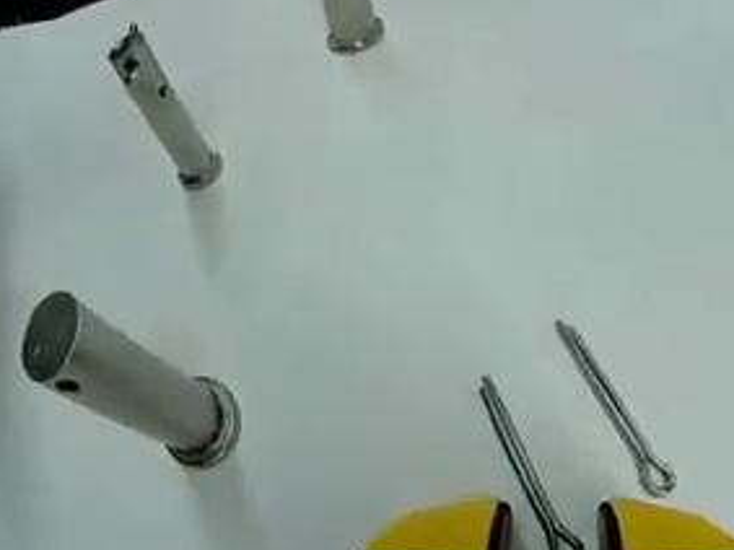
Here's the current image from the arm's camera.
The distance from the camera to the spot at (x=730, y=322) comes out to 125 mm.
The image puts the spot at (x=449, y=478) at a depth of 128 mm.
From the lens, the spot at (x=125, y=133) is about 234 mm away.
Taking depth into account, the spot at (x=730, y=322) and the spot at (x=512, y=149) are 89 mm apart.
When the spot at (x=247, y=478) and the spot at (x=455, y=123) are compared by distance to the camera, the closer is the spot at (x=247, y=478).
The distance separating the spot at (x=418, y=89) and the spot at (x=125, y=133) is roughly 138 mm.
